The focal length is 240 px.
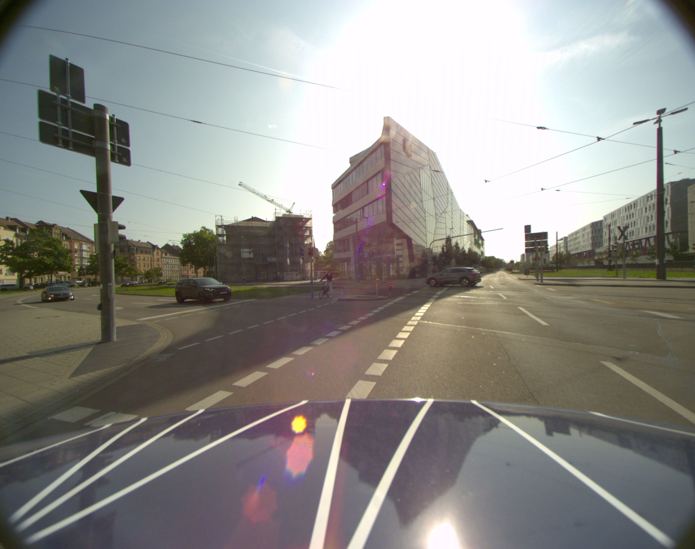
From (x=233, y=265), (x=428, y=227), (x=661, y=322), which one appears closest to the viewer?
(x=661, y=322)

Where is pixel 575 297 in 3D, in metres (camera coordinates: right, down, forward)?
(10.77, 0.97, 11.61)

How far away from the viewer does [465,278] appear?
1920 cm

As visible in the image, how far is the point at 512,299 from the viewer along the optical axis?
11569 millimetres

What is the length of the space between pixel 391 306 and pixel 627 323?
703 centimetres

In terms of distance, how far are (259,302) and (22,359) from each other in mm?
10092

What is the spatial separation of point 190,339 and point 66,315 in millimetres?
12425

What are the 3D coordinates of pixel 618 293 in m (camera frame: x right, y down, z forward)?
(13.55, 0.84, 12.26)

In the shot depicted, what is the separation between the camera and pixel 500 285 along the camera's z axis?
20.2 meters

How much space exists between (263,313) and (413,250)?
31658 mm

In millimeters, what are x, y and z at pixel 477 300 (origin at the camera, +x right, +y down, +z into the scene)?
(6026, 1102, 11393)

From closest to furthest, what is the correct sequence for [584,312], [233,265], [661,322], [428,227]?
[661,322], [584,312], [428,227], [233,265]

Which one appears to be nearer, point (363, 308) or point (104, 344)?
point (104, 344)

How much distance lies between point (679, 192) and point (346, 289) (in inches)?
4819

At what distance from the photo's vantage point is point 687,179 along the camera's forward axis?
253 feet

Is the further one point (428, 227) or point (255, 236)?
point (255, 236)

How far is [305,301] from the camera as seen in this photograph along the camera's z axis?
1486cm

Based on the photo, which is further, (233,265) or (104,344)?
(233,265)

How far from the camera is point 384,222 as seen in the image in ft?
112

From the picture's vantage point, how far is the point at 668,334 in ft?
17.2

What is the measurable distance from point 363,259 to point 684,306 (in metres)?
36.7

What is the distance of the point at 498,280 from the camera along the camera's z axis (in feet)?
86.1

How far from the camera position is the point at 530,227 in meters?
27.0
